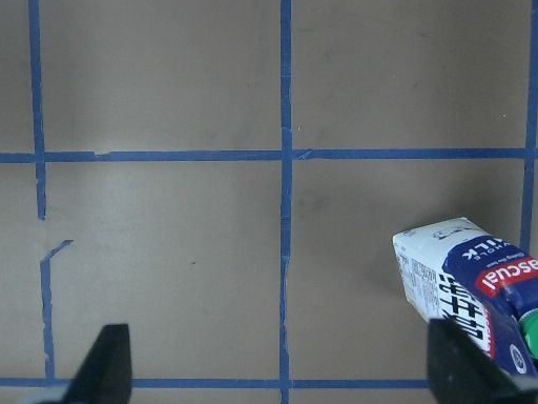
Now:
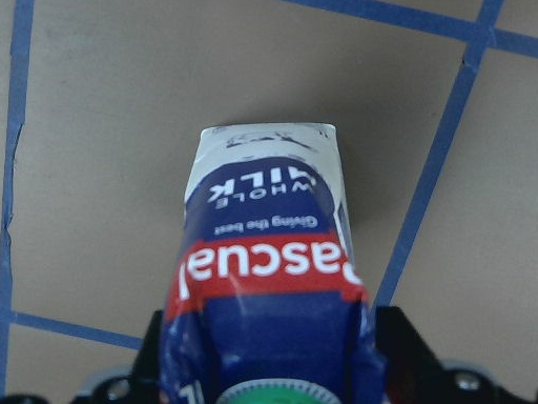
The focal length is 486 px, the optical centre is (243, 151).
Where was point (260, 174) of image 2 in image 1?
[482, 244]
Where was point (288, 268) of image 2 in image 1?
[524, 271]
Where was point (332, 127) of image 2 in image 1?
[465, 219]
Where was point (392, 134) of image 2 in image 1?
[498, 215]
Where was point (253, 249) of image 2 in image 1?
[508, 268]
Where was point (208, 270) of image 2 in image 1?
[496, 278]
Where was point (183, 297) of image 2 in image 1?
[493, 289]
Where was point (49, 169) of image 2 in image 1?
[307, 279]
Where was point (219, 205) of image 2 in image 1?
[477, 259]
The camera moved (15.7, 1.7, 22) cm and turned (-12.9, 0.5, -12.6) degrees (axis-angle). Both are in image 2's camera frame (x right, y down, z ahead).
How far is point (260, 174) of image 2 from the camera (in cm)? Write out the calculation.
Same point in image 1: (482, 244)
Lens distortion: small
Corrected for the turn = (482, 244) rotated by (12.9, -0.5, 12.6) degrees = (457, 182)
Parallax in x = 457 - 260 = 197 px
Pixels from centre = 457 - 243 = 214 px
Depth = (focal length * move right - pixels from centre * move ahead) / parallax = (486 * 15.7 - 214 * 22) / 197 = (7630.2 - 4708) / 197 = 2922.2 / 197 = 14.8 cm
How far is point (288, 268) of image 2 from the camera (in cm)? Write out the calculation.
Same point in image 1: (524, 271)
Lens distortion: small
Corrected for the turn = (524, 271) rotated by (12.9, -0.5, 12.6) degrees = (487, 214)
Parallax in x = 487 - 288 = 199 px
Pixels from centre = 487 - 243 = 244 px
Depth = (focal length * move right - pixels from centre * move ahead) / parallax = (486 * 15.7 - 244 * 22) / 199 = (7630.2 - 5368) / 199 = 2262.2 / 199 = 11.4 cm
